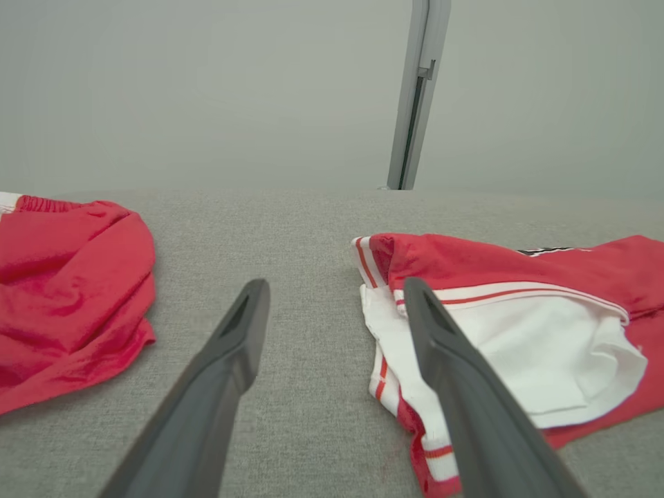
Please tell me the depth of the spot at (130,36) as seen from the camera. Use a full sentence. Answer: The camera sees the spot at (130,36) at a depth of 23.6 inches.
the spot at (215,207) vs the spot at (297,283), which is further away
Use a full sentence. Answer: Between the spot at (215,207) and the spot at (297,283), the object deeper in the scene is the spot at (215,207).
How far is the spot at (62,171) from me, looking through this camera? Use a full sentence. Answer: The spot at (62,171) lies at roughly 28.2 inches from the camera.
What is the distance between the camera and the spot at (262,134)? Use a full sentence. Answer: Relative to the camera, the spot at (262,134) sits at a depth of 27.7 inches.
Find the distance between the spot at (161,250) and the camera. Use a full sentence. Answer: The spot at (161,250) is at a depth of 11.6 inches.
